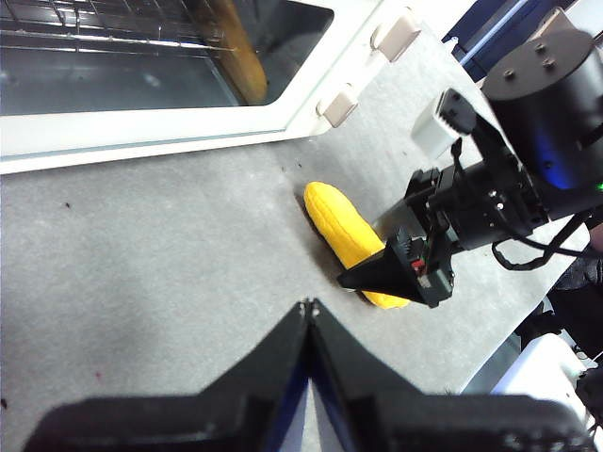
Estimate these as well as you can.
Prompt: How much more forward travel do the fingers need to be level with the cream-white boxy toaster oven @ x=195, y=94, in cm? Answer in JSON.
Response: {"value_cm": 23.7}

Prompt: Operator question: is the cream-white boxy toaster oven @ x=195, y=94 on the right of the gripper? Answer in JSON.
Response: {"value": false}

